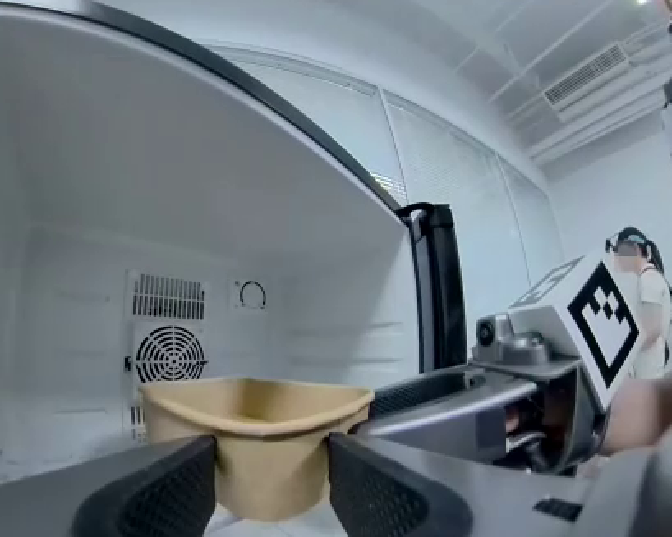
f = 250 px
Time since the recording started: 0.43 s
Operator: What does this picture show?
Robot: A wrist or hand-held camera view shows a gripper at work by the open, white interior of what looks like a fridge or freezer, with a bright room and a person in the background.
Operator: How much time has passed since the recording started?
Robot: 0.43 s
Operator: What is the distance between the camera and the tan container @ (253,399)?
Robot: 15.8cm
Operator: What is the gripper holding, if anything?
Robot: It is holding a tan tub, squeezed between its two dark jaws.
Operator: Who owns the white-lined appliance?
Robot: Can't tell from the photo.
